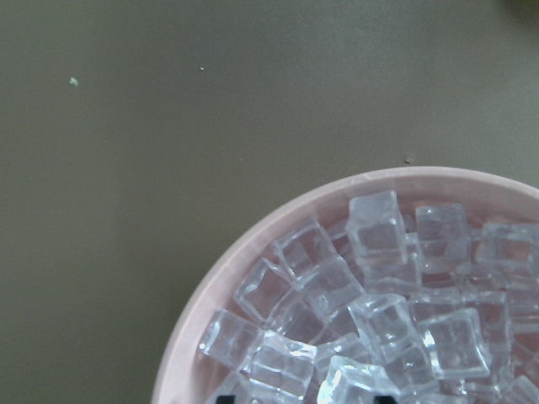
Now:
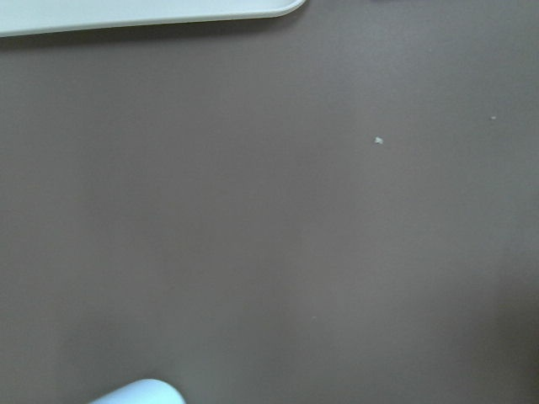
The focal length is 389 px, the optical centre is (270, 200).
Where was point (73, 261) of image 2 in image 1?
out of view
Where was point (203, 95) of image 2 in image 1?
out of view
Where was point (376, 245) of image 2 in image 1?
[51, 197]
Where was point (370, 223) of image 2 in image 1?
[49, 172]
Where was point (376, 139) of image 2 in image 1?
[71, 79]
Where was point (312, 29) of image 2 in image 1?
out of view
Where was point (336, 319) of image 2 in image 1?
out of view
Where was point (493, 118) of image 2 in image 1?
[202, 69]
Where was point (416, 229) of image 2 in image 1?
[97, 184]
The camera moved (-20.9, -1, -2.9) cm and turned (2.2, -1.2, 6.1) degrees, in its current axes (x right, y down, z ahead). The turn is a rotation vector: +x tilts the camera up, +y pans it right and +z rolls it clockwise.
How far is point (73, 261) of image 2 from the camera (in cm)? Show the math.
Same point in image 1: out of view, so can't triangulate
Estimated depth ~ 29.5 cm
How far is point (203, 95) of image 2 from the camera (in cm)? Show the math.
Same point in image 1: out of view, so can't triangulate
Estimated depth ~ 30.1 cm
